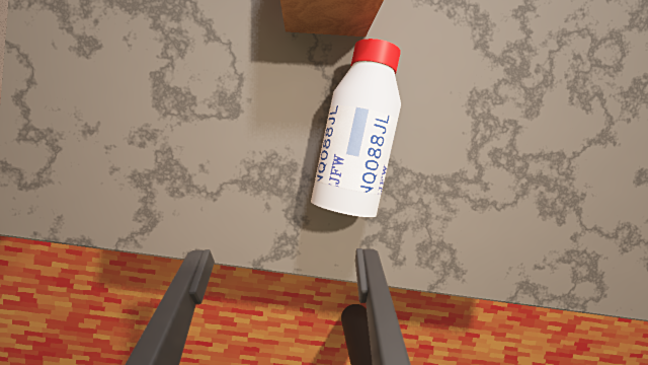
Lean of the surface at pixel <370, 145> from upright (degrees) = 79
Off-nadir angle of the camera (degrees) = 6
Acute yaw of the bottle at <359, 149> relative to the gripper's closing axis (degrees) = 78
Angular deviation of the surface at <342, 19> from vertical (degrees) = 0
